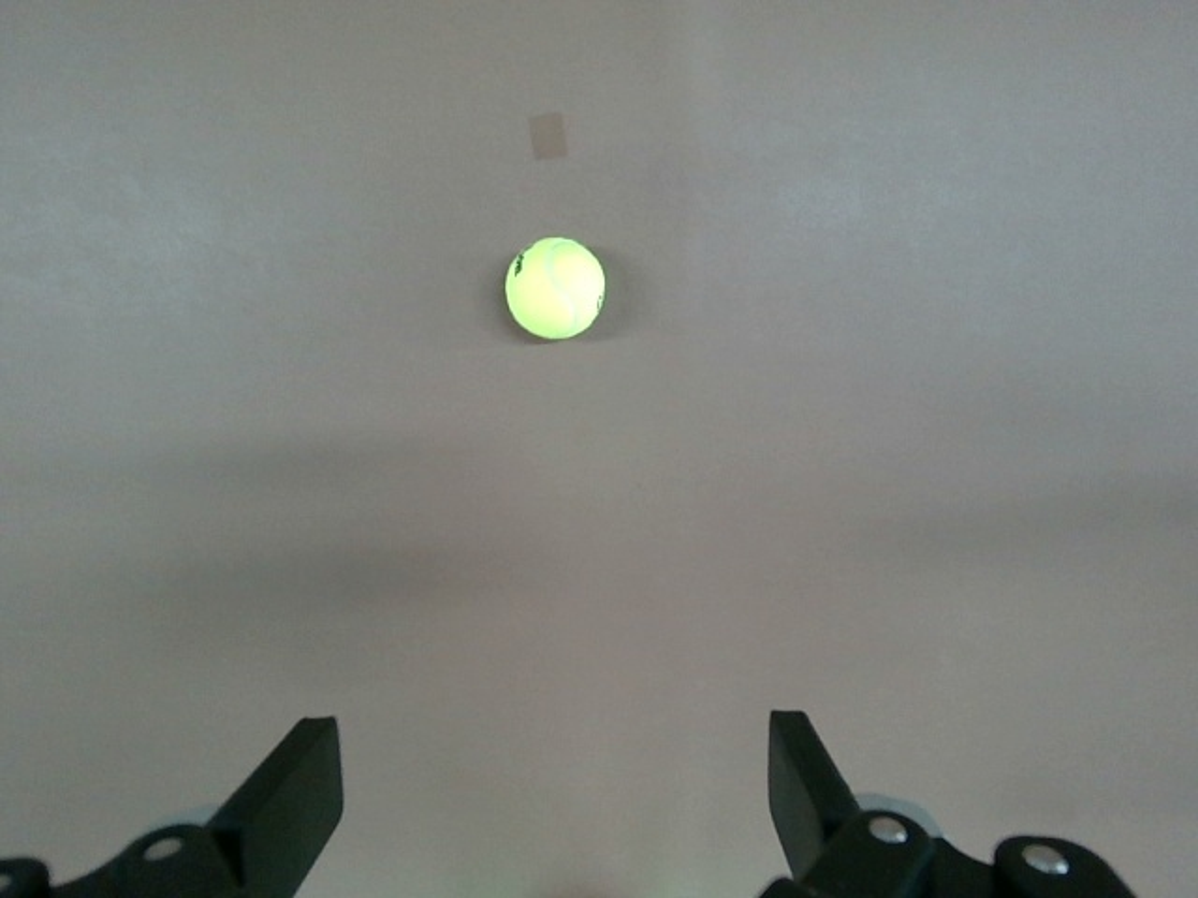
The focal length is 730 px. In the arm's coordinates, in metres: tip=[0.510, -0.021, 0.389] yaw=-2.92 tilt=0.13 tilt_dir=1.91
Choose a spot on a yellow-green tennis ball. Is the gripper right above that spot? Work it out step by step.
Yellow-green tennis ball: at (555, 279)
Spot straight below the gripper: (582, 426)
Gap right in the image ≈ -0.014 m
Gap up in the image ≈ 0.108 m
Image right, in the arm's axes = (cos(yaw), sin(yaw)) = (cos(-2.92), sin(-2.92)) = (-0.976, -0.220)
Image up, in the arm's axes = (-sin(yaw), cos(yaw)) = (0.220, -0.976)
Move = gap right * image right + gap up * image up = -0.014 * (-0.976, -0.220) + 0.108 * (0.220, -0.976) = (0.037, -0.102) m
Target = tip + move = (0.510, -0.021) + (0.037, -0.102) = (0.547, -0.123) m
Length of the move = sqrt(0.037^2 + (-0.102)^2) = 0.109 m
Lined up (within 0.02 m)? 0.109 >= 0.02, so no
